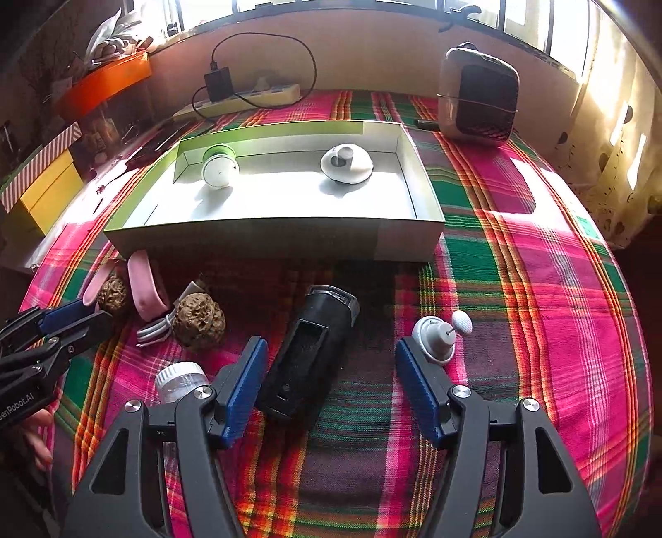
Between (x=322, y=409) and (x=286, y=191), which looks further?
(x=286, y=191)

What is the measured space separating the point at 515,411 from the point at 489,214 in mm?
175

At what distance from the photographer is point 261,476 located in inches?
3.43

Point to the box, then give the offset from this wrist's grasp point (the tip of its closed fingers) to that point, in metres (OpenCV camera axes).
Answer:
(281,238), offset (-0.028, -0.059, 0.012)

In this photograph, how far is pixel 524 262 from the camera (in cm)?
15.3

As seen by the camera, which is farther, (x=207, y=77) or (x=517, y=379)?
(x=207, y=77)

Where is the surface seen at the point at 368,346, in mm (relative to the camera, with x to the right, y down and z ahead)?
(20, 35, 126)

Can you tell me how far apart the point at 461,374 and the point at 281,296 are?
0.108 meters

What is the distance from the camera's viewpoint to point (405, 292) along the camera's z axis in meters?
0.143

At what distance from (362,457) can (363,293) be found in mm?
88

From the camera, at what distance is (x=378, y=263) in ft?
0.508

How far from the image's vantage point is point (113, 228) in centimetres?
14.8

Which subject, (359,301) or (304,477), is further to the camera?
(359,301)

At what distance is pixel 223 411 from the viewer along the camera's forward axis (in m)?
0.068

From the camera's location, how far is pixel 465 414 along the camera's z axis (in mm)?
61

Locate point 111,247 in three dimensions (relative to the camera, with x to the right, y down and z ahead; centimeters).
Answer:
(-21.5, -3.0, 18.1)

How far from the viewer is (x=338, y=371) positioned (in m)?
0.119

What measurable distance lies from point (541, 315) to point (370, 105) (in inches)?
15.66
